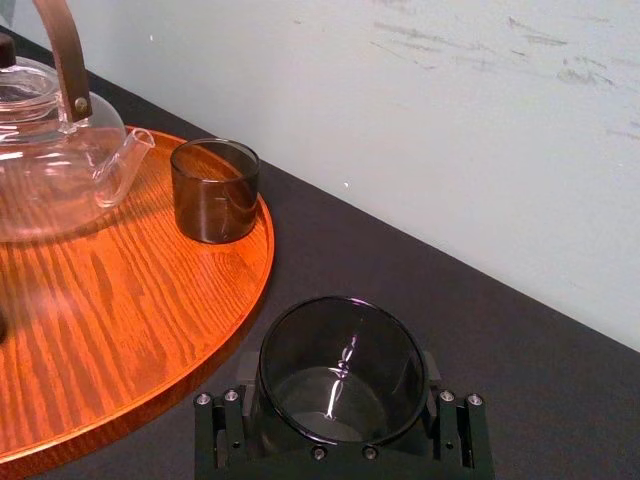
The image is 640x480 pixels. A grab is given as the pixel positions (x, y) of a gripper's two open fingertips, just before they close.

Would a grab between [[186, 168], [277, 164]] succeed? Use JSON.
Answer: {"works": false, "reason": "slips"}

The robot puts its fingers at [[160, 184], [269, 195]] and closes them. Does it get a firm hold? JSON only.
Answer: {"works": true}

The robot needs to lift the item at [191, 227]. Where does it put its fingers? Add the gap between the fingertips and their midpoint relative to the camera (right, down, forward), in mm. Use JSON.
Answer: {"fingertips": [[157, 187], [269, 193]], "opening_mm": 87, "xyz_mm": [-86, -44, 315]}

